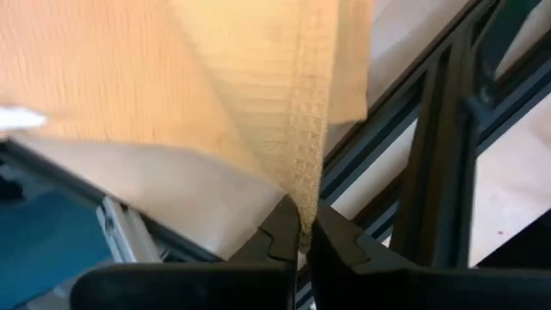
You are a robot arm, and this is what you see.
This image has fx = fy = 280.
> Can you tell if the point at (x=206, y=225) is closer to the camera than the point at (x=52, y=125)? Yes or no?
No.
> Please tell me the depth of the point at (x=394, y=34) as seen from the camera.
18.5cm.
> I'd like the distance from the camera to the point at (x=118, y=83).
18.0cm.
